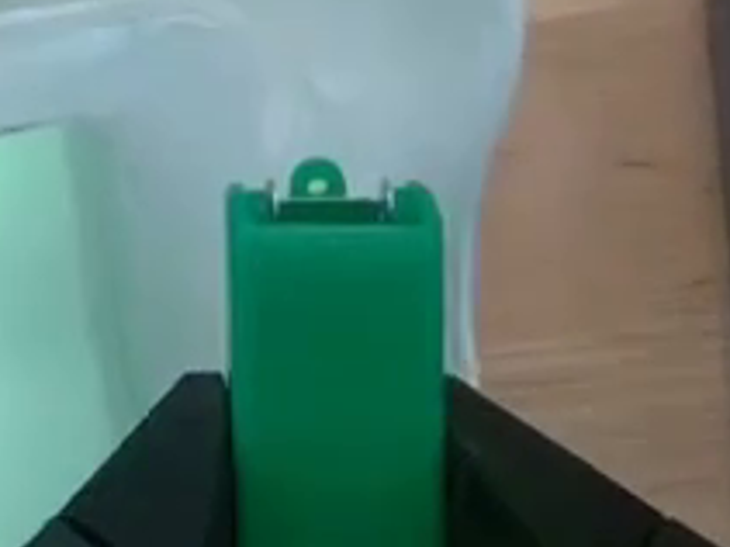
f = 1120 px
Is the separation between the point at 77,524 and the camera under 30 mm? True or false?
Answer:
false
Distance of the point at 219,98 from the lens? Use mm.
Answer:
148
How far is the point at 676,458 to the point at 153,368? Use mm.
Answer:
81
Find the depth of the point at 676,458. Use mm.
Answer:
179
